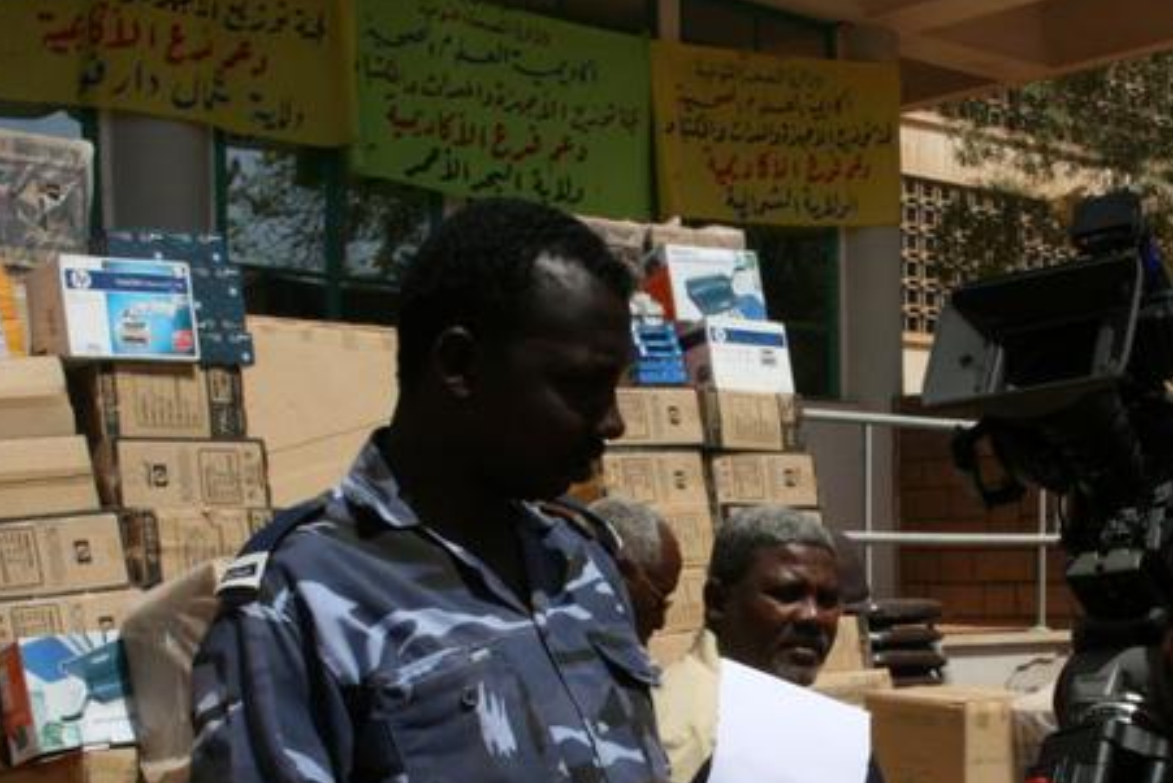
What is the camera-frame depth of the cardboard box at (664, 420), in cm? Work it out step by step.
Edge pixels: (620, 416), (703, 416)
Actual size across the line of sight ≈ 28.5 cm
Size in the image = 703 − 620 = 83 px
Focal length ≈ 2010 px
Depth = focal length × actual size / size in the image = 2010 × 28.5 / 83 = 690.2 cm
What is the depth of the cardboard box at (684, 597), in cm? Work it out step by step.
Edge pixels: (690, 564), (685, 635)
Actual size across the line of sight ≈ 24.5 cm
Size in the image = √((690 − 685)² + (635 − 564)²) = 71 px
Depth = focal length × actual size / size in the image = 2010 × 24.5 / 71 = 693.6 cm
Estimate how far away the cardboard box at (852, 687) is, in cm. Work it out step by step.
Edge pixels: (811, 687), (892, 687)
Actual size across the line of sight ≈ 28.1 cm
Size in the image = 892 − 811 = 81 px
Depth = focal length × actual size / size in the image = 2010 × 28.1 / 81 = 697.3 cm
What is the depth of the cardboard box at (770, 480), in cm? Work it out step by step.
Edge pixels: (711, 480), (817, 480)
Actual size across the line of sight ≈ 38.2 cm
Size in the image = 817 − 711 = 106 px
Depth = focal length × actual size / size in the image = 2010 × 38.2 / 106 = 724.4 cm
